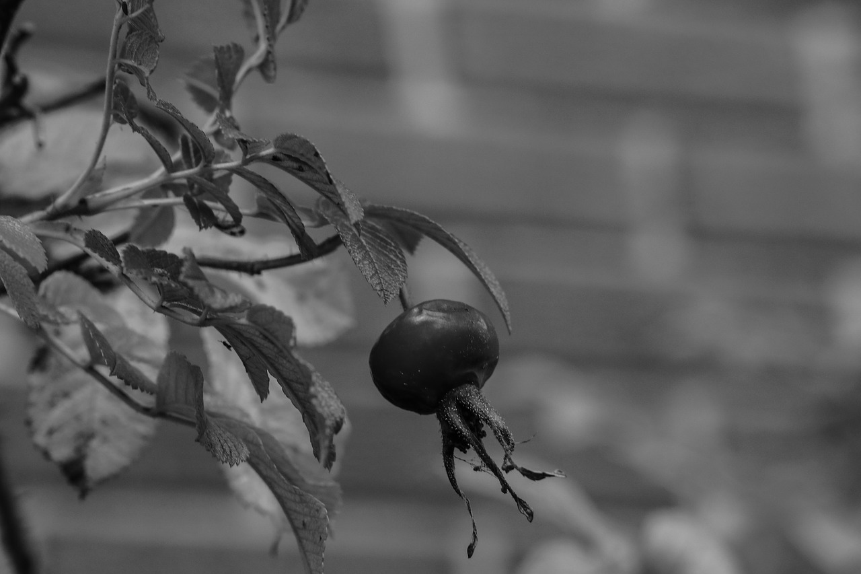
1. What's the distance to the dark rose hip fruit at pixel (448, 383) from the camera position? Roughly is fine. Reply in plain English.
271 millimetres from the camera.
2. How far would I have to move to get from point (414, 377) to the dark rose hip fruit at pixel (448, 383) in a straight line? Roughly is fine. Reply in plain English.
The distance is about 7 millimetres.
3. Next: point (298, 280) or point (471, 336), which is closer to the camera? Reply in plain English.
Looks like point (471, 336).
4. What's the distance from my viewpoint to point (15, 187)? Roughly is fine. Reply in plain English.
Close to 334 millimetres.
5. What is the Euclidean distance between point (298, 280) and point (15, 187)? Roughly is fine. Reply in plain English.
65 millimetres
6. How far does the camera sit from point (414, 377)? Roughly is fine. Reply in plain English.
Maybe 267 millimetres.
